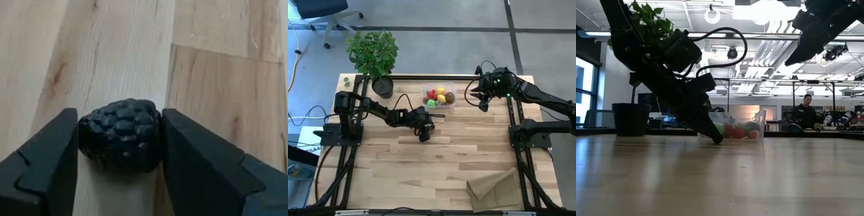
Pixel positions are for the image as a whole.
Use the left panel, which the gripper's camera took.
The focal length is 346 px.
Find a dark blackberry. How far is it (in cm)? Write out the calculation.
Pixel: (121, 136)
Edges: (120, 100), (120, 174)
Span in the image = 174 - 100 = 74 px
Actual span: about 2.2 cm
Distance = focal length * actual span / span in the image = 346 * 2.2 / 74 = 10.3 cm
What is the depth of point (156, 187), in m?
0.108
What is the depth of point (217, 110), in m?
0.122
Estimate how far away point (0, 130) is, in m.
0.116
